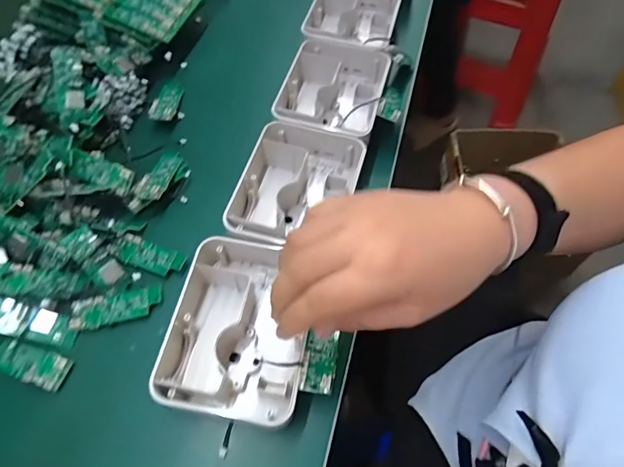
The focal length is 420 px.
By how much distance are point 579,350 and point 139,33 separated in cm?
50.0

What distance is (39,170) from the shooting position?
36.3 cm

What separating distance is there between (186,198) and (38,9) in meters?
0.294

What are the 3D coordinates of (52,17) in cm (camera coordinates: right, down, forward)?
(-29.3, -24.4, 47.6)

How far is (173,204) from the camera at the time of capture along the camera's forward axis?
399 millimetres

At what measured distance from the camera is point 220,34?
0.557 m

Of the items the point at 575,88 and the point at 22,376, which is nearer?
the point at 22,376

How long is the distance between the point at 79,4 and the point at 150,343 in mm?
372

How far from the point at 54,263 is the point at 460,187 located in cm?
32.8

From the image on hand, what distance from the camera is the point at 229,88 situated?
21.41 inches

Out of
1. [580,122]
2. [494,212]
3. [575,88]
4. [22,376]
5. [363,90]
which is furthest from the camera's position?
[580,122]

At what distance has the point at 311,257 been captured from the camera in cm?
24.3

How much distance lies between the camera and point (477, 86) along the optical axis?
133.8 cm

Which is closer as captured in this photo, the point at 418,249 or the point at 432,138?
the point at 418,249

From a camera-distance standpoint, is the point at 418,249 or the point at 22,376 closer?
the point at 418,249

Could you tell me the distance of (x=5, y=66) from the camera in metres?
0.429

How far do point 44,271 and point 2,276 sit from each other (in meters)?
0.029

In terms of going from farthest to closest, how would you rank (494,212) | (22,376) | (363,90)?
(363,90) → (22,376) → (494,212)

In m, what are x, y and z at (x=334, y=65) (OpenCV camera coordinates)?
(0.024, -0.179, 0.447)

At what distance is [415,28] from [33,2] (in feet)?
1.526

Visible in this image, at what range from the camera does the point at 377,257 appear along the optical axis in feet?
0.752

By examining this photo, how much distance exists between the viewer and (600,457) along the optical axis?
21.0 centimetres

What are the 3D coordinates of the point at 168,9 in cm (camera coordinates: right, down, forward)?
(-16.1, -25.3, 47.5)
